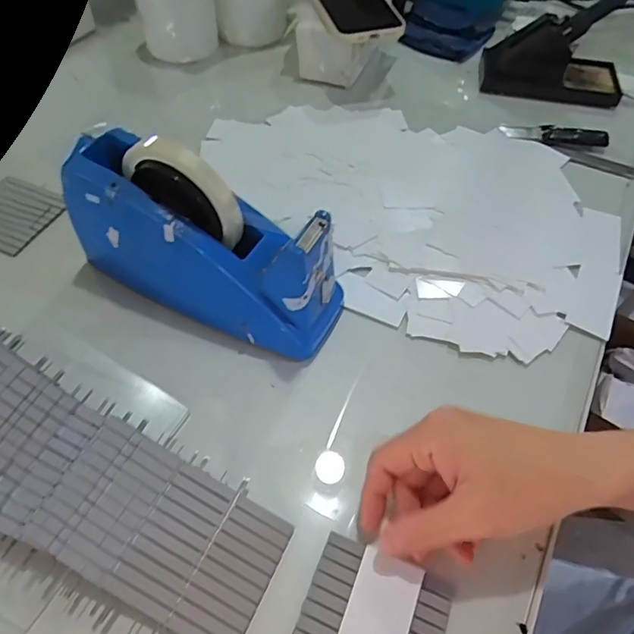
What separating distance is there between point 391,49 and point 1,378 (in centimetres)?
58.7

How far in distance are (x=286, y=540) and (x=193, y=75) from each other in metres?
0.540

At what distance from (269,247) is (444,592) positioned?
0.247 meters

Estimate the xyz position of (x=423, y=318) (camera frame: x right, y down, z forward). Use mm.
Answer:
(85, 2, 400)

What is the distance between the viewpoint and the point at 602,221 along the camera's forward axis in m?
0.480

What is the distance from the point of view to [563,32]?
55.3 centimetres

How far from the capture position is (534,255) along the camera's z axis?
439 millimetres

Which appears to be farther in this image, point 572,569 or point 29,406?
point 572,569

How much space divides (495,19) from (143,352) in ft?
2.125

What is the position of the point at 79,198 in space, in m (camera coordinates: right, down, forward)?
(-0.172, -0.086, 0.361)

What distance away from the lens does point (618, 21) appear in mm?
675

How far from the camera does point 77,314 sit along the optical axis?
397 mm

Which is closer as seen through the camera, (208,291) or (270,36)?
(208,291)

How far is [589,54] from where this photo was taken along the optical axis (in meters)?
0.623

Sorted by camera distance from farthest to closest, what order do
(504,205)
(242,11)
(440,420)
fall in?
1. (242,11)
2. (504,205)
3. (440,420)

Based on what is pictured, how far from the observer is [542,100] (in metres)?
0.594

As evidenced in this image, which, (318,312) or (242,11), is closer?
(318,312)

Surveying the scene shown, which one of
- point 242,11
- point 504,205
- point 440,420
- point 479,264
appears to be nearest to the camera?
point 440,420

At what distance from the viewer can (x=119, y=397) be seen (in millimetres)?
345

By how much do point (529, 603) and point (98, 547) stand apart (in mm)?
250

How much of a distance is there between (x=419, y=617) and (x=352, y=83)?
0.552 m

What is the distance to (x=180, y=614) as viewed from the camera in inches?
10.73

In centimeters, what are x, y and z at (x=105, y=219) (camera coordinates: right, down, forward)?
(-15.4, -7.1, 36.3)
